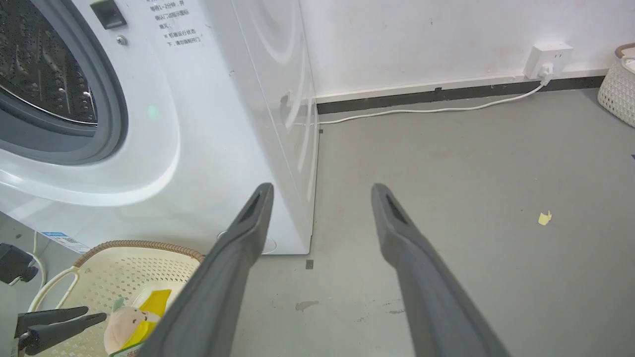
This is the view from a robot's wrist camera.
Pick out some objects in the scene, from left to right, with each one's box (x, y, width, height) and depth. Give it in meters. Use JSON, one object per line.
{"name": "white washing machine", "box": [0, 0, 318, 254], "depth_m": 0.288}
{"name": "beige laundry basket", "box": [29, 240, 175, 117], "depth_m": 0.509}
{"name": "plush toy", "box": [104, 290, 67, 65], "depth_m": 0.344}
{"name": "white power cord", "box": [319, 63, 234, 62], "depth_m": 0.673}
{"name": "white wall socket", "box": [523, 43, 50, 36], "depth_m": 0.645}
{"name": "white power plug", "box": [538, 62, 16, 24], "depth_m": 0.672}

